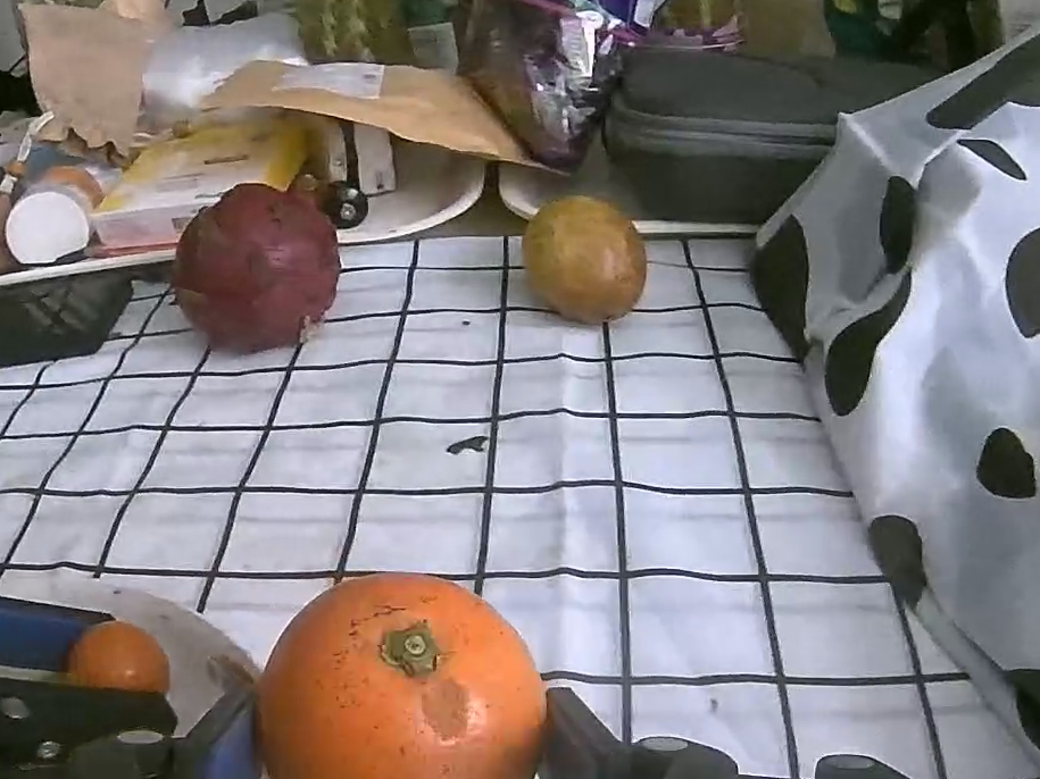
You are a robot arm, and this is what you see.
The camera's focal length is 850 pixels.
<question>If the dark red fruit at <257, 267> were pushed sideways until it fit snugly against the yellow-brown fruit at <584, 259>, which way would it travel in the photo, right or left?</question>
<answer>right</answer>
<question>Would cropping away the right half of the photo leave the part of the plate at <198, 630> in it?</question>
<answer>yes</answer>
<question>If you cut the picture in two and binned the half without the dark red fruit at <257, 267>, which half, right or left, did you bin?</question>
<answer>right</answer>
